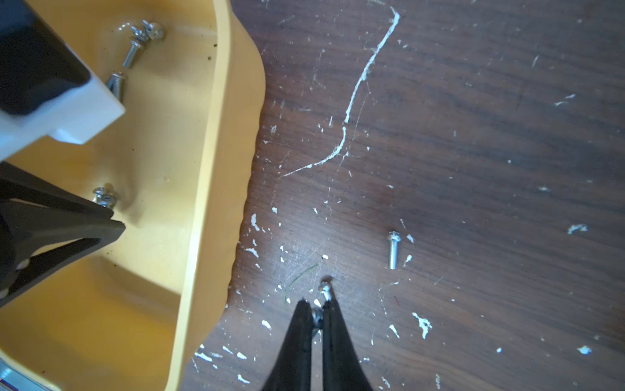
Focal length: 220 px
(1) What is the distance that the fingertips are from the screw at pixel (326, 289)?
Solution: 6.6cm
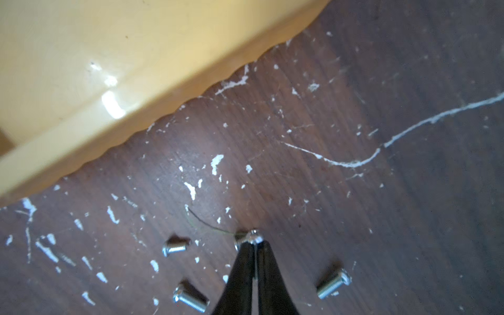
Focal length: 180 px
(2) What is the distance that the fingertips are from the table screws?
Solution: 5.0cm
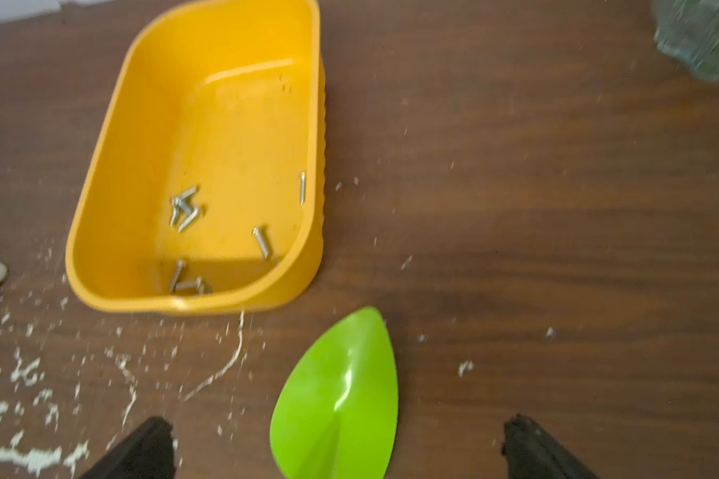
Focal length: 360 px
(3) What is the distance that the fingertips are from the storage box at pixel (130, 159)?
Solution: 26.7cm
